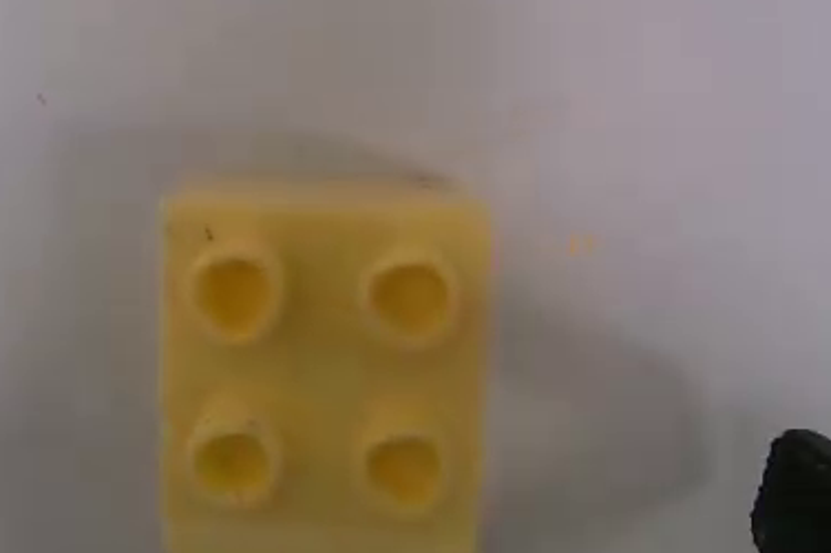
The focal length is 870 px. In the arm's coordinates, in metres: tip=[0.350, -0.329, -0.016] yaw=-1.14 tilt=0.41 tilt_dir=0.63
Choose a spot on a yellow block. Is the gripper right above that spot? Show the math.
Yellow block: at (325, 306)
Where the gripper would land: (346, 485)
Gap right in the image ~ -0.002 m
Gap up in the image ~ 0.023 m
Image right, in the arm's axes = (cos(yaw), sin(yaw)) = (cos(-1.14), sin(-1.14)) = (0.418, -0.909)
Image up, in the arm's axes = (-sin(yaw), cos(yaw)) = (0.909, 0.418)
Move = gap right * image right + gap up * image up = -0.002 * (0.418, -0.909) + 0.023 * (0.909, 0.418) = (0.020, 0.011) m
Target = tip + move = (0.350, -0.329) + (0.020, 0.011) = (0.370, -0.318) m
Length of the move = sqrt(0.020**2 + 0.011**2) = 0.023 m
Lined up (within 0.02 m)? 0.023 >= 0.02, so no
